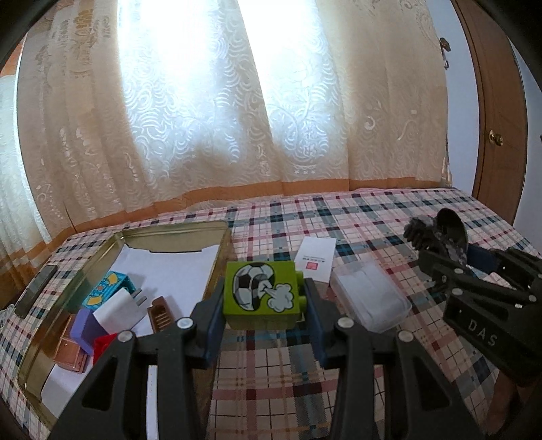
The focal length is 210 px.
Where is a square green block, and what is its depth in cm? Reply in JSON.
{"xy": [262, 298], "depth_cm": 9.9}
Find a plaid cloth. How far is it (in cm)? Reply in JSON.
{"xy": [273, 391], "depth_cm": 12.1}
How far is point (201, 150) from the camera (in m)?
0.382
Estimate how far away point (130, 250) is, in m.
0.281
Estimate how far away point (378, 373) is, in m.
0.115
